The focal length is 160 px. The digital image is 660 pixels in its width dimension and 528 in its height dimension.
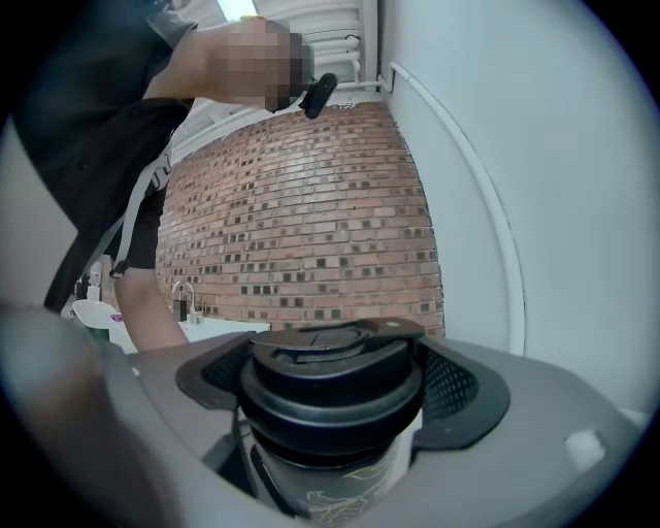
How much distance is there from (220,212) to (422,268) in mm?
1227

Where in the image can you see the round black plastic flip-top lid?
(332,361)

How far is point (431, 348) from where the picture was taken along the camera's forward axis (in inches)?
2.56

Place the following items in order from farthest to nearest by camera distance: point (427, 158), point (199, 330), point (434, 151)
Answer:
1. point (199, 330)
2. point (427, 158)
3. point (434, 151)

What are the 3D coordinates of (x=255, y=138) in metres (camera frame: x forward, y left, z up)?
(0.988, 0.637, 0.966)

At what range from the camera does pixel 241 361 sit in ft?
0.22

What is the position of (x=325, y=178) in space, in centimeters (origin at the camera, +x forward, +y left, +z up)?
(81.7, 5.3, 45.0)

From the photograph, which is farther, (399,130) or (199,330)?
(399,130)

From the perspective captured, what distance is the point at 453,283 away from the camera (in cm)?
54.9

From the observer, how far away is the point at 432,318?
2.024ft

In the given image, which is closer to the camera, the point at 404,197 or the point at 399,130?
the point at 404,197

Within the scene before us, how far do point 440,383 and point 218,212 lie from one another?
1.22 m

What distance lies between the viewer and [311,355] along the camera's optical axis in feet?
0.23

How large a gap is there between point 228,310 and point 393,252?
91.1 centimetres

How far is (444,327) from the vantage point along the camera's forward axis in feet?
1.95

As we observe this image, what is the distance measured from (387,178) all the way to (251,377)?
3.049 ft

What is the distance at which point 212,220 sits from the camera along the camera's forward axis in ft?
2.85

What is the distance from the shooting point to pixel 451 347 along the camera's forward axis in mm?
60
